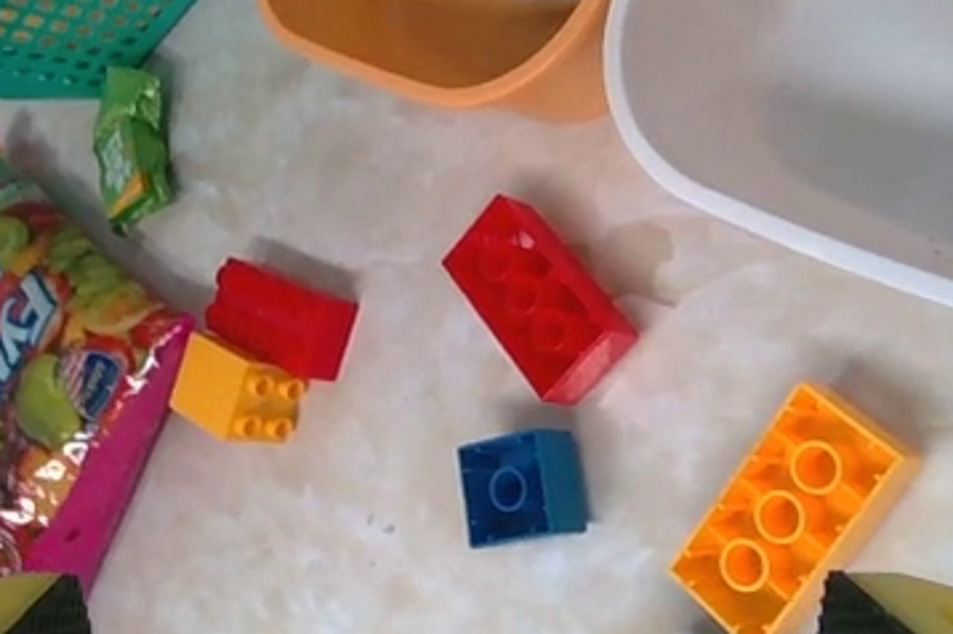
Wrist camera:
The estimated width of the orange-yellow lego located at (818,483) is 3.4 centimetres.
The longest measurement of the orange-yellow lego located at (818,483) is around 6.5 centimetres.
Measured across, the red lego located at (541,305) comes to 3.5 centimetres.
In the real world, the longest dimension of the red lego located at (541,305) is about 6.5 centimetres.
